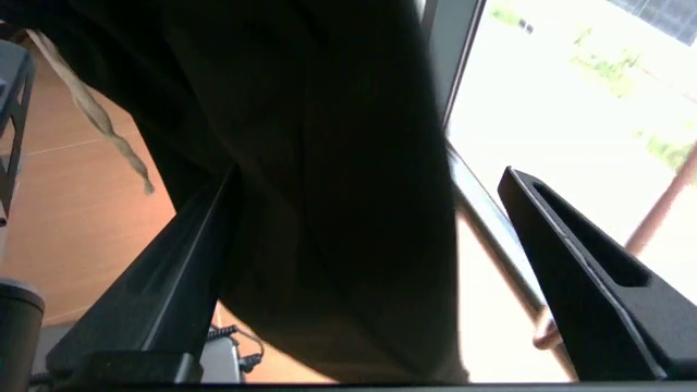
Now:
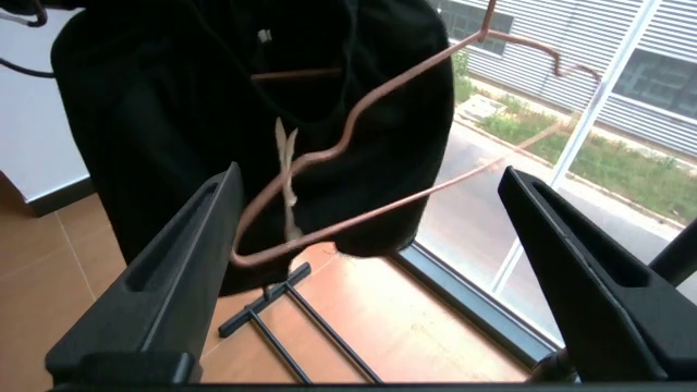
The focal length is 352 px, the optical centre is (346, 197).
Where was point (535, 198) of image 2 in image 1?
on the gripper
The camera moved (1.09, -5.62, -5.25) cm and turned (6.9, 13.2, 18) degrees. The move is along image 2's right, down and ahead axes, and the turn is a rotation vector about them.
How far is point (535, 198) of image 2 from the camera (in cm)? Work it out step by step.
In image 1: it moves with the camera, so can't triangulate
Estimated depth ≈ 12.1 cm
